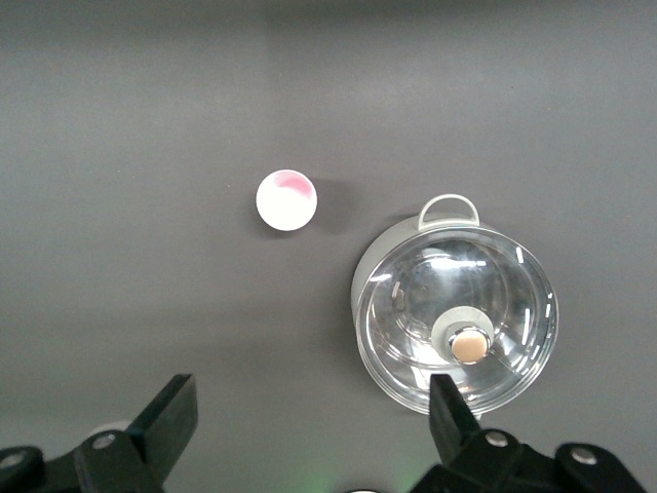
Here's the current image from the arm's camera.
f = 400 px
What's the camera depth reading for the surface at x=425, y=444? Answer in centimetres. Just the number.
63.7
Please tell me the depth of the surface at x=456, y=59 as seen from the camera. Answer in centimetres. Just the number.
53.5
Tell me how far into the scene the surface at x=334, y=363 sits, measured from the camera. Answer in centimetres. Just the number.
61.5
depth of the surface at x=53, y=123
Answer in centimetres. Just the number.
56.0
